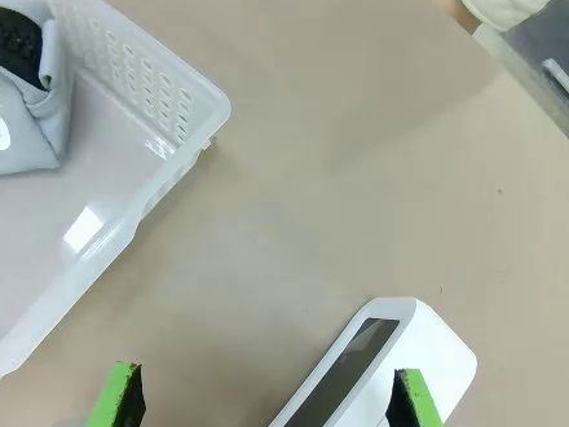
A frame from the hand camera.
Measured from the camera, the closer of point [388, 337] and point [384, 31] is point [388, 337].
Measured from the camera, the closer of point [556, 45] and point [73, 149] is point [73, 149].
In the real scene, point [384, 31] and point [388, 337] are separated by 9 inches, point to point.
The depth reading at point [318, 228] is 11 inches.
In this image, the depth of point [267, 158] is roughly 11 inches.
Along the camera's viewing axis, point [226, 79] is 11 inches out.
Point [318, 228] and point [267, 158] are 2 inches apart.
